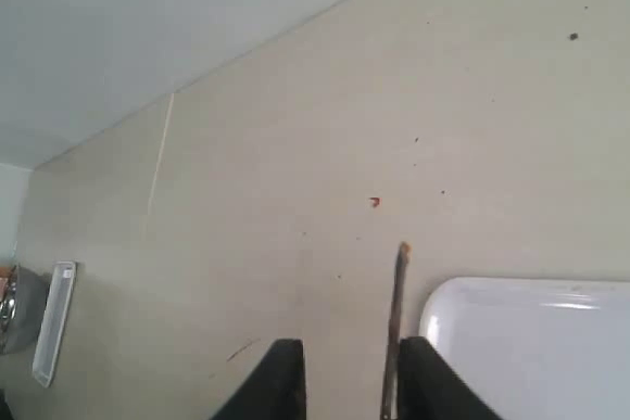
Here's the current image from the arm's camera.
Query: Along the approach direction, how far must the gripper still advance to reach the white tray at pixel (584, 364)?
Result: 0.125 m from the fingertips.
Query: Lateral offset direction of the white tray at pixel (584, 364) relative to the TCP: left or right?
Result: Right.
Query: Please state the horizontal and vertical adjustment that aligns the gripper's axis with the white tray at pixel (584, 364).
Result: You'd move 0.118 m right and 0.083 m down.
